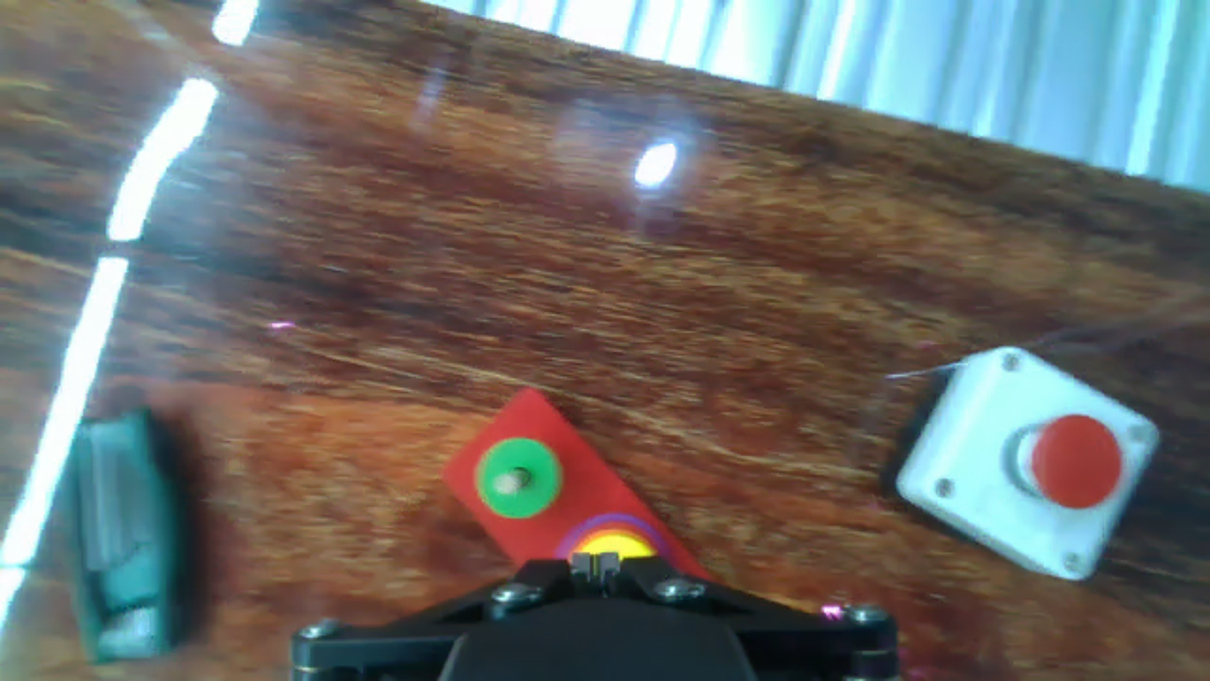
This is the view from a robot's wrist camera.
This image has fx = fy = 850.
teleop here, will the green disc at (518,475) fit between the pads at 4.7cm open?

yes

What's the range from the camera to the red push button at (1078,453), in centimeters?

34.1cm

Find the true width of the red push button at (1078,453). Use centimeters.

3.6cm

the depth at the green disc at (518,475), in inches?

13.9in

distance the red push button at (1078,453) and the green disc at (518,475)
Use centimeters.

22.4cm

